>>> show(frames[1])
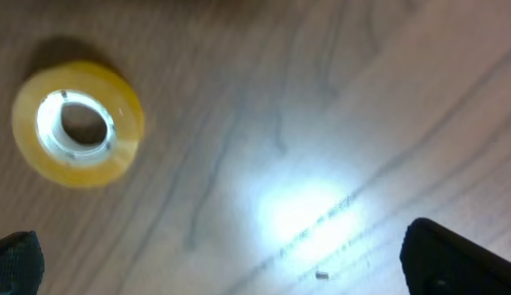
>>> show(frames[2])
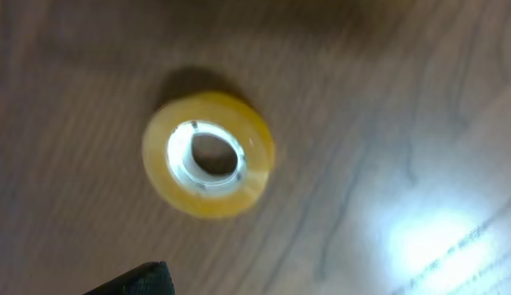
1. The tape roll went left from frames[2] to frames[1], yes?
yes
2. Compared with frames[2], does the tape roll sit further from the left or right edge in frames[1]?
right
